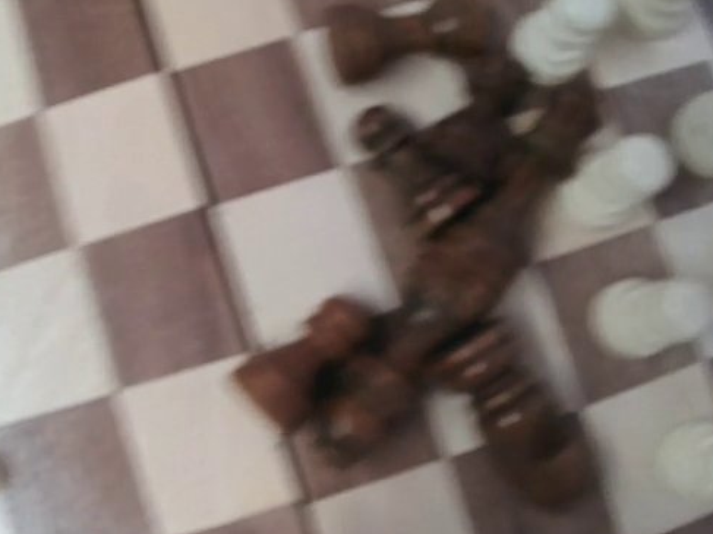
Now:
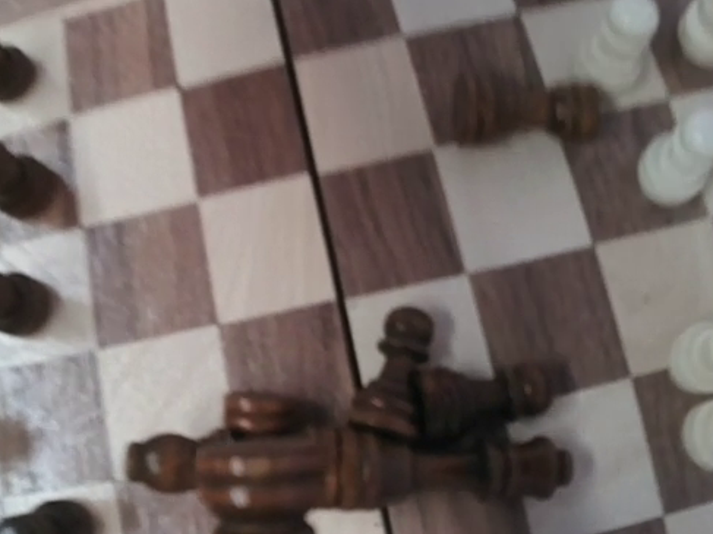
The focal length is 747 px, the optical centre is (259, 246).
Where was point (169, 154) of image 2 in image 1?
[8, 65]
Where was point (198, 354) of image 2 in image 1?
[61, 280]
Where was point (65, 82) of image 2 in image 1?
out of view
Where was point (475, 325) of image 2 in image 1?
[357, 220]
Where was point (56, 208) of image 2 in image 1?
out of view
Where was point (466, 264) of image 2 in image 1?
[342, 155]
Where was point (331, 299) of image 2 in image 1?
[201, 205]
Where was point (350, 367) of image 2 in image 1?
[226, 278]
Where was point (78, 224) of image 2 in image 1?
out of view
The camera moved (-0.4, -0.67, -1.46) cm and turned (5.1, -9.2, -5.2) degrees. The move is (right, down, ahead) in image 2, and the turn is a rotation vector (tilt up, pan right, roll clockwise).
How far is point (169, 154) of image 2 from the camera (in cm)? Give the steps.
Same point in image 1: (8, 65)
Lens distortion: too large to triangulate
Depth: about 18.2 cm
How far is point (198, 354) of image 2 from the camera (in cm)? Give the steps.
Same point in image 1: (61, 280)
Lens distortion: small
Without the rotation = (61, 280) rotated by (-5.1, 9.2, 5.2) degrees = (179, 333)
Shift in y = 333 - 354 = -21 px
Pixels from centre = 333 - 246 = 87 px
Depth = (focal length * move down - pixels from centre * move ahead) / shift = (747 * (-0.67) - 87 * (-1.46)) / (-21) = (-500.49 - (-127.02)) / (-21) = -373.47 / (-21) = 17.8 cm
